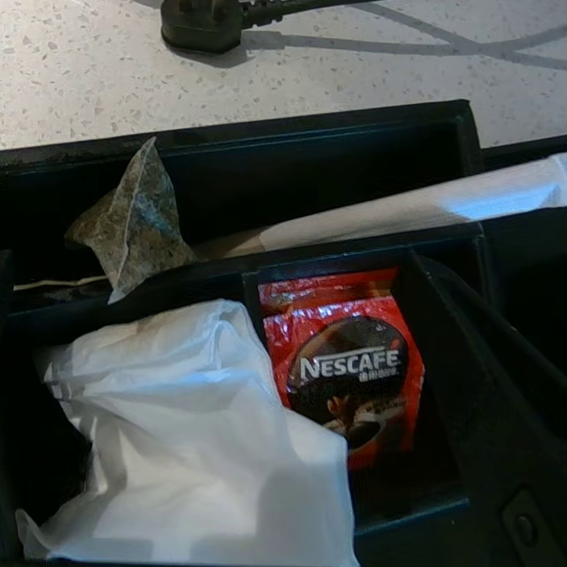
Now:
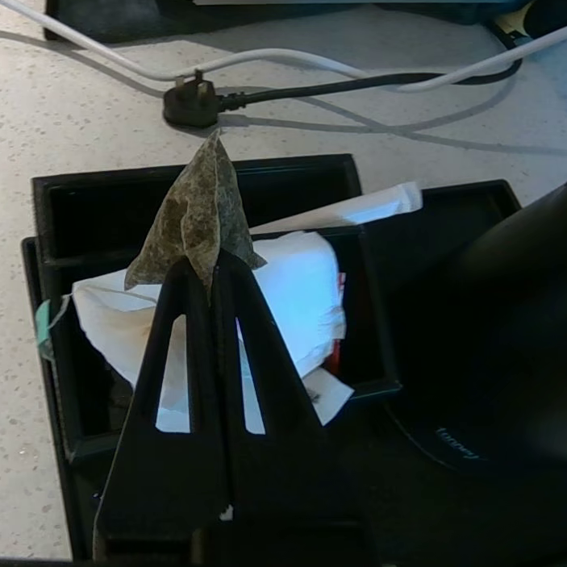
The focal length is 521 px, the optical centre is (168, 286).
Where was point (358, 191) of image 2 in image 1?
[475, 163]
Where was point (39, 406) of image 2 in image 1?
out of view
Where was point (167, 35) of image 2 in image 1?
out of view
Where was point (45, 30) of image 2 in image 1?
out of view
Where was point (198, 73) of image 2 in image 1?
out of view
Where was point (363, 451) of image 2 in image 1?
[438, 526]
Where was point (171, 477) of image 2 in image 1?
on the gripper
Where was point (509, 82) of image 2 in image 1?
out of view
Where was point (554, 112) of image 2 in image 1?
out of view
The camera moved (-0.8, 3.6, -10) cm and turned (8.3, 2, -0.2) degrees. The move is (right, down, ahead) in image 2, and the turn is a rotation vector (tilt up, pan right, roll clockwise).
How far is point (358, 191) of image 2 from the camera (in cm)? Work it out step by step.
Match in image 1: (475, 163)
Lens distortion: small
Corrected for the turn = (475, 163) rotated by (-8.3, -2, 0.2) degrees = (445, 243)
Disparity in x = 445 - 358 = 87 px
Pixels from centre = 445 - 168 = 277 px
Depth = (focal length · move right - pixels from centre · move ahead) / disparity = (521 · (-0.8) - 277 · (-10)) / 87 = (-416.8 - (-2770)) / 87 = 2353.2 / 87 = 27.0 cm
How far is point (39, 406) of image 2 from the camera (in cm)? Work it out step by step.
Match in image 1: out of view, so can't triangulate
Depth by eye ≈ 28.1 cm
